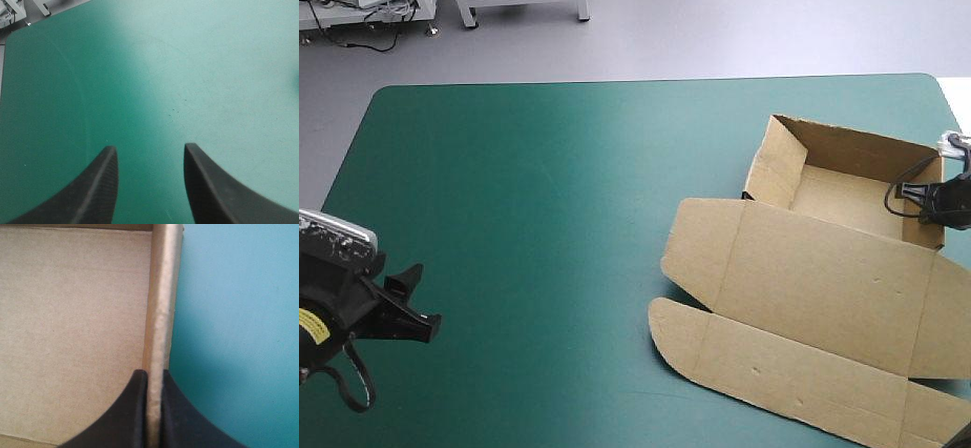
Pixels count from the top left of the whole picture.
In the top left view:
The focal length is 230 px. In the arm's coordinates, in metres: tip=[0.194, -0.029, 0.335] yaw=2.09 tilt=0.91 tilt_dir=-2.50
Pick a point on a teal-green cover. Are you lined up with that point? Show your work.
Teal-green cover: pixel (201, 65)
Spot straight below the gripper: (179, 211)
Error right in the picture ≈ 0.068 m
Error up in the picture ≈ 0.257 m
Picture right, in the arm's axes = (cos(yaw), sin(yaw)) = (cos(2.09), sin(2.09)) = (-0.496, 0.868)
Picture up, in the arm's axes = (-sin(yaw), cos(yaw)) = (-0.868, -0.496)
Move = error right × picture right + error up × picture up = 0.068 × (-0.496, 0.868) + 0.257 × (-0.868, -0.496) = (-0.257, -0.068) m
Goal = tip + move = (0.194, -0.029) + (-0.257, -0.068) = (-0.063, -0.097) m
Length of the move = √((-0.257)² + (-0.068)²) = 0.266 m
Lined up (within 0.02 m)? 0.266 ≥ 0.02, so no
